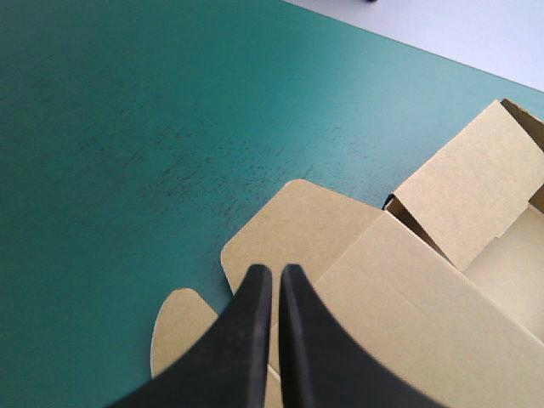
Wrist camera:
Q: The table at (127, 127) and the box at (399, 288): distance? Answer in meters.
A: Somewhere around 0.404 m.
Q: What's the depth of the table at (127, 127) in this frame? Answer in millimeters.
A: Maybe 573 mm.
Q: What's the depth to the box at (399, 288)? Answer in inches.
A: About 15.0 in from the camera.
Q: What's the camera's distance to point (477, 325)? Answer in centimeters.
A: 35.7 cm, roughly.
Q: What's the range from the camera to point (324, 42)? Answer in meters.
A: 0.673 m, roughly.
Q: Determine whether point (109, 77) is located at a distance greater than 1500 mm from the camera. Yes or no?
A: No
